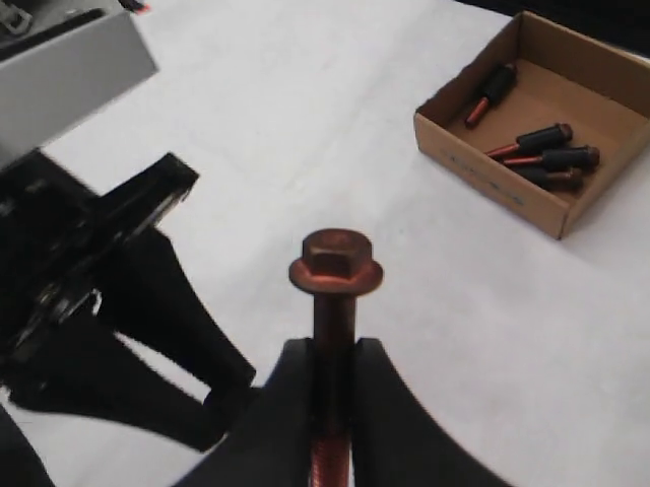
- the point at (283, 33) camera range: 603 millimeters
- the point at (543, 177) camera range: 418 millimeters
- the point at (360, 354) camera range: 104 millimeters
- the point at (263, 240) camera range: 474 millimeters
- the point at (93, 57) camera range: 164 millimeters
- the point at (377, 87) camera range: 527 millimeters
